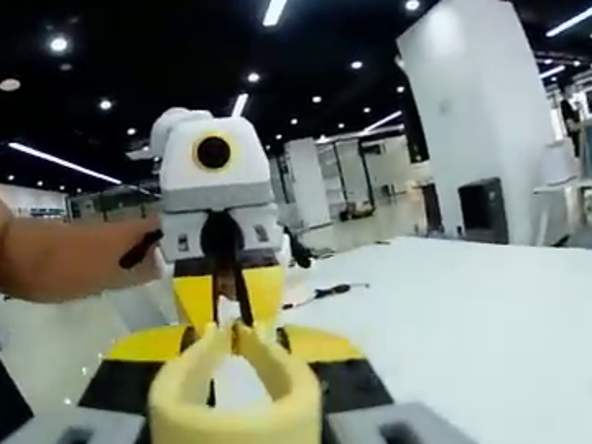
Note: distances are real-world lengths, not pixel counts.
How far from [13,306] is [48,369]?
206.0 cm

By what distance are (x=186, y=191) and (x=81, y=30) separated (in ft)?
9.747

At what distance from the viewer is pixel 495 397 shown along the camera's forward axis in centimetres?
47.0

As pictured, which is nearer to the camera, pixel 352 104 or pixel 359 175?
pixel 352 104

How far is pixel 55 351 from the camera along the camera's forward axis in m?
2.952

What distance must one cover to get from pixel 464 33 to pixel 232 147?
3185 millimetres

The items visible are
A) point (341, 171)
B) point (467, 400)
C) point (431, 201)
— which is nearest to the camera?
point (467, 400)

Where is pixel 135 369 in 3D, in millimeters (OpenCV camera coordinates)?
(-40, 40, 79)

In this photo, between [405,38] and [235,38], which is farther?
[405,38]

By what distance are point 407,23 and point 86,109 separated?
3.919 m

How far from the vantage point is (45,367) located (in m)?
2.535

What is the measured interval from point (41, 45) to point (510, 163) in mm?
4187

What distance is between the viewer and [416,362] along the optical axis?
67.8 centimetres

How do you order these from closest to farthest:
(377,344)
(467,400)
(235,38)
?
(467,400) < (377,344) < (235,38)

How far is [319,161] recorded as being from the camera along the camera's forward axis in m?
5.903

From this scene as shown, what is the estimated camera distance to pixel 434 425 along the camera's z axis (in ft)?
0.185

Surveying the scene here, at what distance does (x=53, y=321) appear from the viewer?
13.093ft

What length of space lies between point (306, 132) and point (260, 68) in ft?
6.039

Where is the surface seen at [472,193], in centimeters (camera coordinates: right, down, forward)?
(154.2, -19.8, 272.1)

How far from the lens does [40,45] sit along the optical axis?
6.861 feet

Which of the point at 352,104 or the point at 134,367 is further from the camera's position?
the point at 352,104

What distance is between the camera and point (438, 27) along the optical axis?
9.041 ft

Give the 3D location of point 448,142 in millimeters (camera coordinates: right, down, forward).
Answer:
(1534, -732, 3146)
